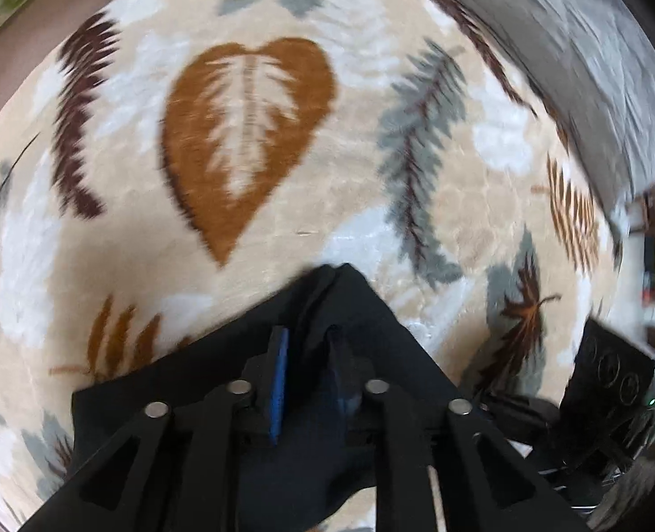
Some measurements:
Which of the spot at pixel (407, 300) and the spot at pixel (126, 453) is at the front, depth-wise? Return JSON.
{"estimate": "spot at pixel (126, 453)"}
Which of the spot at pixel (335, 177) and the spot at pixel (392, 401) is at the front, depth-wise? Return JSON.
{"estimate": "spot at pixel (392, 401)"}
How far apart are the spot at pixel (140, 63) and the spot at pixel (242, 102) in real space, point to point, in cm? Return JSON.
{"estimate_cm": 9.9}
